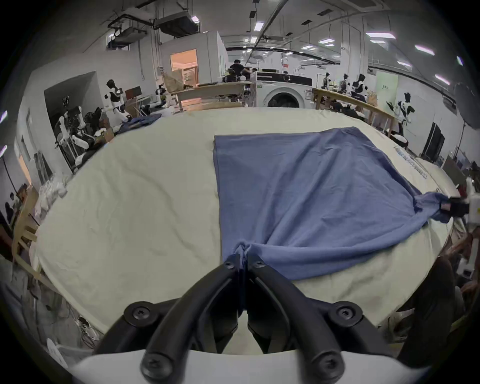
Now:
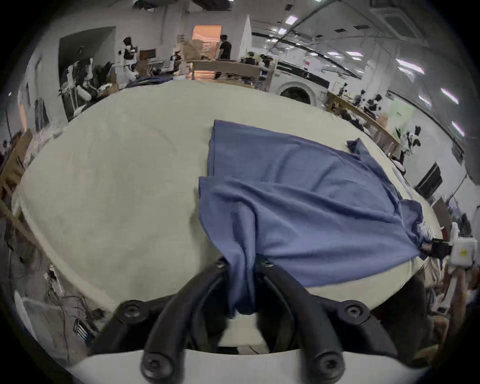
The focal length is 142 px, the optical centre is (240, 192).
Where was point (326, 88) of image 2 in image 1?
[310, 85]
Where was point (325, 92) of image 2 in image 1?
[310, 90]
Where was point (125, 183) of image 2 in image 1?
[139, 247]
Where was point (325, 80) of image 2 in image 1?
[307, 78]
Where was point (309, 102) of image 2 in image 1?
[298, 105]
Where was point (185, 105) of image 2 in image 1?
[178, 146]
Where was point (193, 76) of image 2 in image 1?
[181, 106]
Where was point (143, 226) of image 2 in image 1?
[166, 287]
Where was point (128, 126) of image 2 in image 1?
[128, 182]
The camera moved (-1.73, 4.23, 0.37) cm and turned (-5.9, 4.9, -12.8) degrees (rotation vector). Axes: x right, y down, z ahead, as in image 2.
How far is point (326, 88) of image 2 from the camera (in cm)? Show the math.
Match in image 1: (310, 85)
Lens distortion: too large to triangulate
Depth by eye ≈ 100.2 cm
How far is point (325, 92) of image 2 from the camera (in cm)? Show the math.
Match in image 1: (310, 90)
Lens distortion: too large to triangulate
Depth by eye ≈ 103.8 cm
